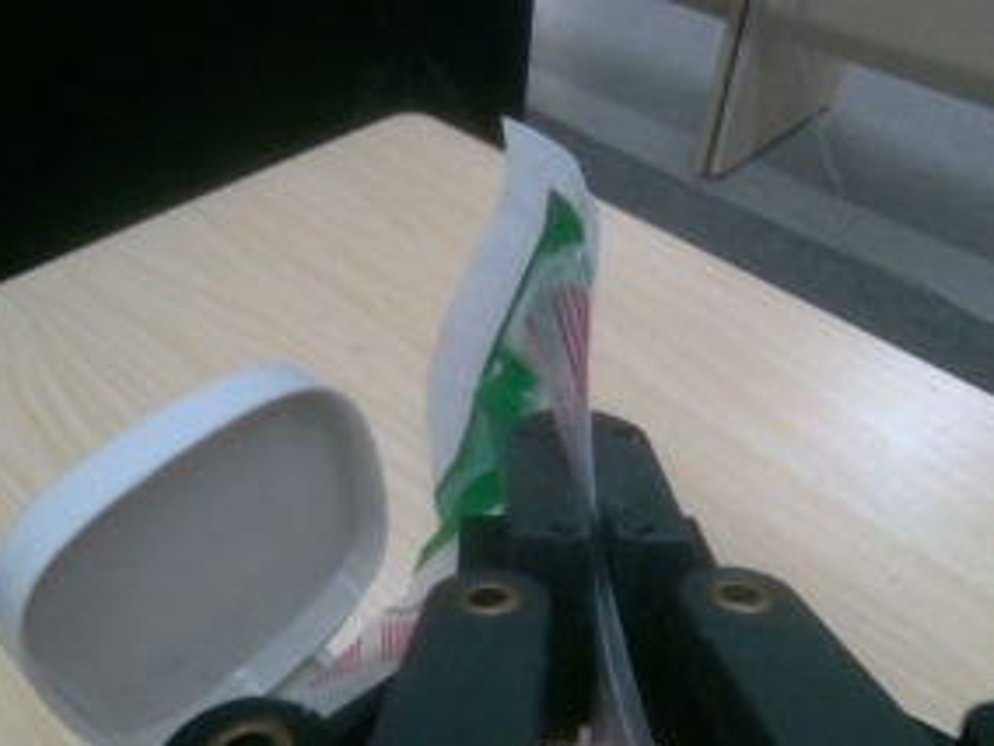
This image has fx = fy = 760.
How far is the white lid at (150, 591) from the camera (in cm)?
13.5
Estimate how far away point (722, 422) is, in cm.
37.1
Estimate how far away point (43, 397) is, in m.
0.374
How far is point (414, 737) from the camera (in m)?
0.054
